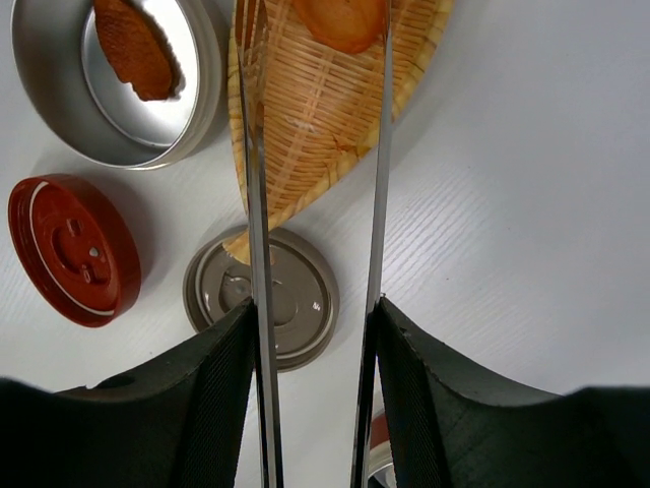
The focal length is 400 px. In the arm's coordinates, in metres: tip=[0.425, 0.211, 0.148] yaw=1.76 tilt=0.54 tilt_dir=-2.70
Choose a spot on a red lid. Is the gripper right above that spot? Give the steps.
Red lid: at (73, 241)
Spot straight below the gripper: (346, 212)
Gap right in the image ≈ -0.206 m
Gap up in the image ≈ -0.030 m
Image right, in the arm's axes = (cos(yaw), sin(yaw)) = (cos(1.76), sin(1.76)) = (-0.188, 0.982)
Image up, in the arm's axes = (-sin(yaw), cos(yaw)) = (-0.982, -0.188)
Move = gap right × image right + gap up × image up = -0.206 × (-0.188, 0.982) + (-0.030) × (-0.982, -0.188) = (0.068, -0.197) m
Goal = tip + move = (0.425, 0.211) + (0.068, -0.197) = (0.493, 0.014) m
Length of the move = √(0.068² + (-0.197)²) = 0.208 m
Lined up (within 0.02 m)? 0.208 ≥ 0.02, so no
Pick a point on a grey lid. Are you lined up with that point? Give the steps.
Grey lid: at (217, 280)
Spot straight below the gripper: (346, 212)
Gap right in the image ≈ -0.095 m
Gap up in the image ≈ -0.056 m
Image right, in the arm's axes = (cos(yaw), sin(yaw)) = (cos(1.76), sin(1.76)) = (-0.188, 0.982)
Image up, in the arm's axes = (-sin(yaw), cos(yaw)) = (-0.982, -0.188)
Move = gap right × image right + gap up × image up = -0.095 × (-0.188, 0.982) + (-0.056) × (-0.982, -0.188) = (0.073, -0.083) m
Goal = tip + move = (0.425, 0.211) + (0.073, -0.083) = (0.498, 0.128) m
Length of the move = √(0.073² + (-0.083)²) = 0.111 m
Lined up (within 0.02 m)? 0.111 ≥ 0.02, so no
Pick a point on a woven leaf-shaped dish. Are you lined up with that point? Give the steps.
Woven leaf-shaped dish: at (323, 92)
Spot straight below the gripper: (346, 212)
Gap right in the image ≈ -0.015 m
Gap up in the image ≈ 0.076 m
Image right, in the arm's axes = (cos(yaw), sin(yaw)) = (cos(1.76), sin(1.76)) = (-0.188, 0.982)
Image up, in the arm's axes = (-sin(yaw), cos(yaw)) = (-0.982, -0.188)
Move = gap right × image right + gap up × image up = -0.015 × (-0.188, 0.982) + 0.076 × (-0.982, -0.188) = (-0.072, -0.029) m
Goal = tip + move = (0.425, 0.211) + (-0.072, -0.029) = (0.353, 0.182) m
Length of the move = √((-0.072)² + (-0.029)²) = 0.078 m
Lined up (within 0.02 m)? 0.078 ≥ 0.02, so no
